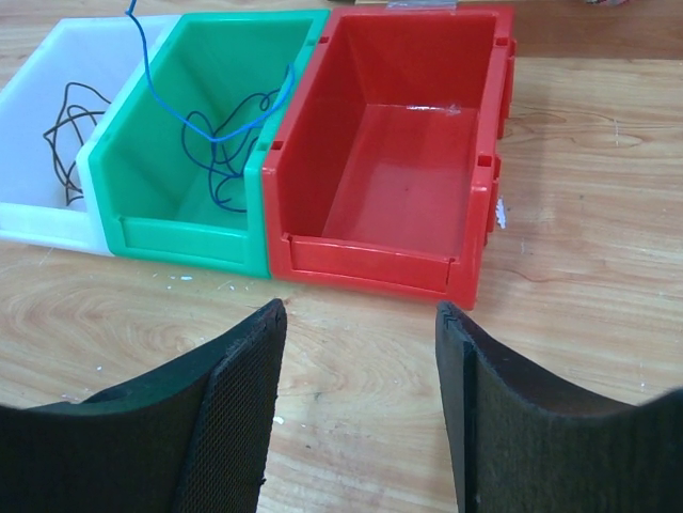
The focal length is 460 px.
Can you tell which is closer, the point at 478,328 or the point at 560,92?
the point at 478,328

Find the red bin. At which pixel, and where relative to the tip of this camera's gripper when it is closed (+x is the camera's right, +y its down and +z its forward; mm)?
(380, 274), offset (15, -9, 103)

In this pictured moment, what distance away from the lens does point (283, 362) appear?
281mm

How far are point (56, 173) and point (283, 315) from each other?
1.118ft

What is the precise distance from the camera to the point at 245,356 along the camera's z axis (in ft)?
0.35

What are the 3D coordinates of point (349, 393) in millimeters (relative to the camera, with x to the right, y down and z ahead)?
(5, 78, 261)

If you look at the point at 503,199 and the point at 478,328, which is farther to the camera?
the point at 503,199

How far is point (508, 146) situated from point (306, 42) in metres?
0.15

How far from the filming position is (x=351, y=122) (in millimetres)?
339

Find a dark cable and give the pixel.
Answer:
[56, 153]

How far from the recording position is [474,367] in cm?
9.1

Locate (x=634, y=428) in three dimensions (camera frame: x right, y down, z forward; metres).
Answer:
(0.027, 0.016, 0.039)

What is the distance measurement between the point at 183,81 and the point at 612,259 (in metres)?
0.32

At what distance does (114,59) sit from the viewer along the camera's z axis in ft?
1.33

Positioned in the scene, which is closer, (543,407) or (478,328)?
(543,407)

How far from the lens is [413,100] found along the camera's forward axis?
1.135ft

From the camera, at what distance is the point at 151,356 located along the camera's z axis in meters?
0.31

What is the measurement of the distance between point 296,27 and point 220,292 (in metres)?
0.19

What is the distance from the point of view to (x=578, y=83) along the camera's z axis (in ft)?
1.06
